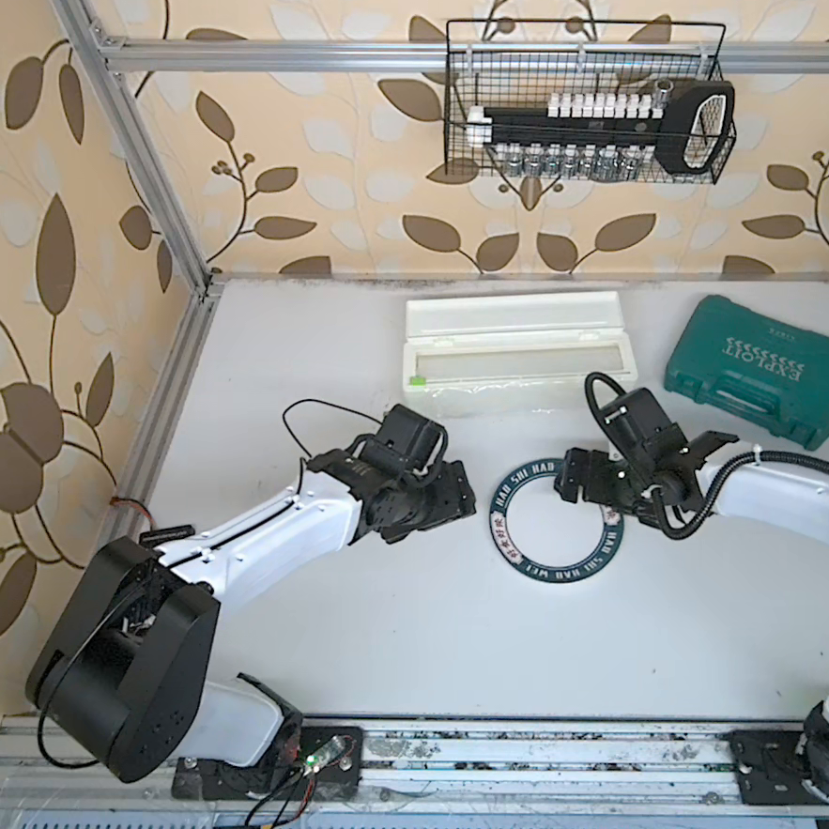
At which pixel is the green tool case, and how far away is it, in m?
(784, 378), 1.030 m
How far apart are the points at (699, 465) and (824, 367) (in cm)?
49.8
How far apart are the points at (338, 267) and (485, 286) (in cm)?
27.1
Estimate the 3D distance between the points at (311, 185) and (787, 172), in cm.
76.3
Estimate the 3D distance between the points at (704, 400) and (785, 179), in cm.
38.6
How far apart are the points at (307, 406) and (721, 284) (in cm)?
78.1
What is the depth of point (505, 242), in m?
1.21
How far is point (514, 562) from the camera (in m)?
0.89
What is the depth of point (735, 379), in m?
1.03
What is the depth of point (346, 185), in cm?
111.8
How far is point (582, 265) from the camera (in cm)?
125.4
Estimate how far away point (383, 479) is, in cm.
64.4
